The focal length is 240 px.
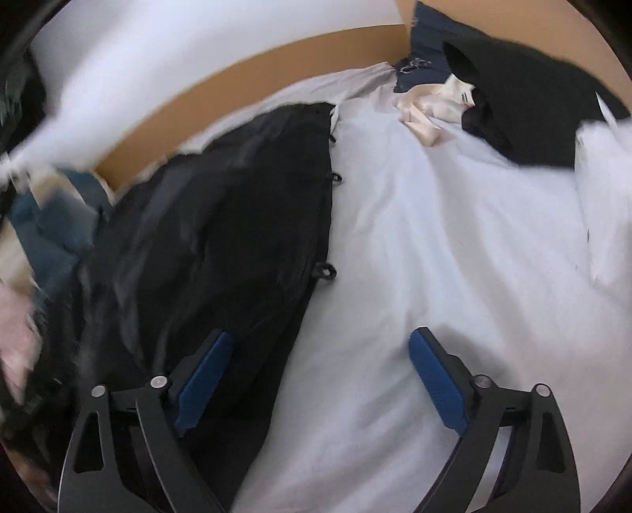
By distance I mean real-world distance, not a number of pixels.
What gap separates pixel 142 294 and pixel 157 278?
0.017 metres

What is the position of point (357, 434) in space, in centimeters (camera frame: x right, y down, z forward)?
(2.0, 8.6, 9.6)

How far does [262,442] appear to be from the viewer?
107 millimetres

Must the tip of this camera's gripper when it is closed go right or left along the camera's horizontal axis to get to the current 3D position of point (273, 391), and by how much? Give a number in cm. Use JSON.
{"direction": "left", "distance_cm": 2.6}

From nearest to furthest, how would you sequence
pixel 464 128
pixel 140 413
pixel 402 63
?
pixel 140 413 → pixel 464 128 → pixel 402 63

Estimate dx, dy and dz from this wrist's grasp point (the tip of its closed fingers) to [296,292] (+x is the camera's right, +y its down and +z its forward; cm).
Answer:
(-1.5, -1.7, 2.7)

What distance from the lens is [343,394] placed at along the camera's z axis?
0.368 feet

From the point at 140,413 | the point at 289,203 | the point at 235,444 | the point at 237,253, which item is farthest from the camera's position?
the point at 289,203

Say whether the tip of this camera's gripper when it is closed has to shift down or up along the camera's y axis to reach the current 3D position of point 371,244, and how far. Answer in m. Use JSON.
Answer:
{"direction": "up", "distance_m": 0.050}

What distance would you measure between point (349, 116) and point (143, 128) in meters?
0.921

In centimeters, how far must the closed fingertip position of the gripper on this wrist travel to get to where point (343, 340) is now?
1.6

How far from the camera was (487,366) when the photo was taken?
0.094m

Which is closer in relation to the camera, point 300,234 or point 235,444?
point 235,444

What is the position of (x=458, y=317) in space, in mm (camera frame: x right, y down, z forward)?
(80, 31, 118)

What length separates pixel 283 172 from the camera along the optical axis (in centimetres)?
21.7

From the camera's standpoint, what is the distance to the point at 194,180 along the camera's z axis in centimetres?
18.8

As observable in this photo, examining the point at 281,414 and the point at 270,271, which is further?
the point at 270,271

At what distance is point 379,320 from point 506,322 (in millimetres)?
78

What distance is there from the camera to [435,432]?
0.084 meters

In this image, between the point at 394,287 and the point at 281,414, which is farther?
the point at 394,287

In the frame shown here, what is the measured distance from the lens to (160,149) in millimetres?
792

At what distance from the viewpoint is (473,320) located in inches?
4.44

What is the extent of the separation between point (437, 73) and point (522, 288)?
1.935ft

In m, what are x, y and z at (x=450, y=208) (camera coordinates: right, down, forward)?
(0.107, -0.044, 0.170)

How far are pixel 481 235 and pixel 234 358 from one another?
0.182 metres

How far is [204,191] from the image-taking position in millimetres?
177

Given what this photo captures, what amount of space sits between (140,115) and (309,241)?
1070 mm
